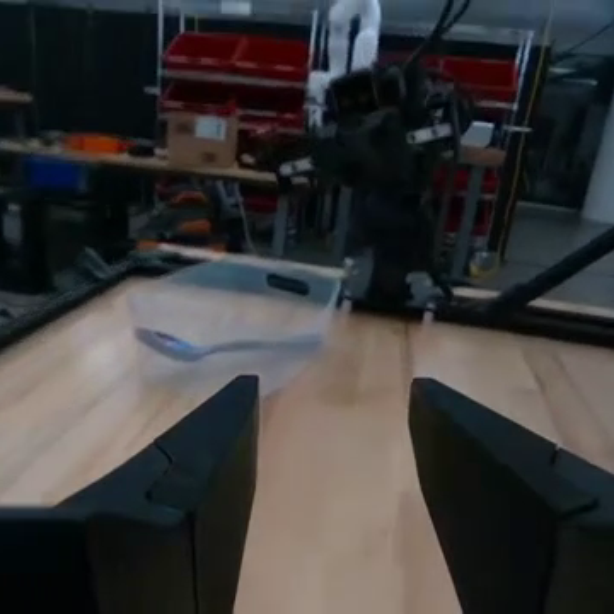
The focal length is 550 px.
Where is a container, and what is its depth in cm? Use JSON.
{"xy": [219, 304], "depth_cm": 71.9}
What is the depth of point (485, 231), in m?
3.626
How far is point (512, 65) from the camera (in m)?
3.461
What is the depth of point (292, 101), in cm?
334.3
